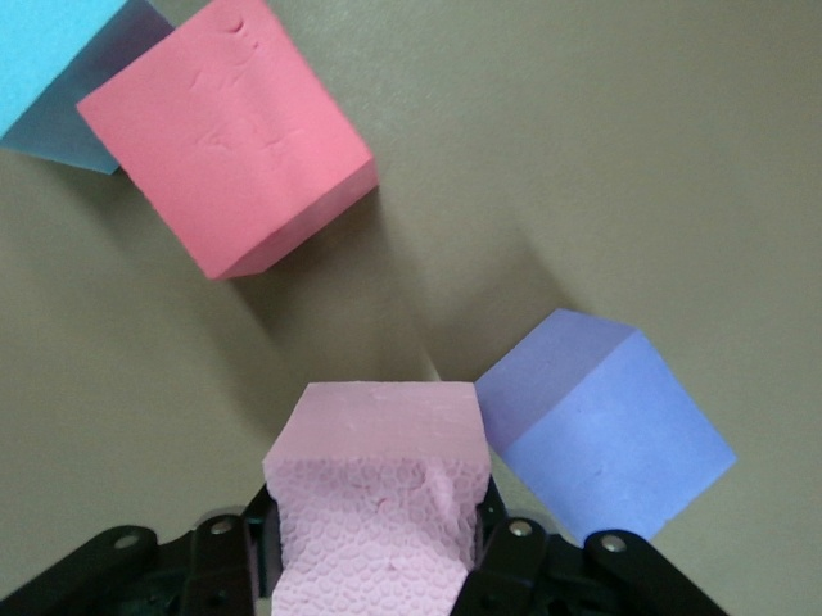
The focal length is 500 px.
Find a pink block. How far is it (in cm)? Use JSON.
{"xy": [221, 122], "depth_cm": 13.8}
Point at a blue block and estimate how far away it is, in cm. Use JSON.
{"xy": [588, 417], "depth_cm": 15.5}
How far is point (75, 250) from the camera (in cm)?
19.7
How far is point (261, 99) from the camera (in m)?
0.138
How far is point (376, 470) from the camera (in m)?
0.122
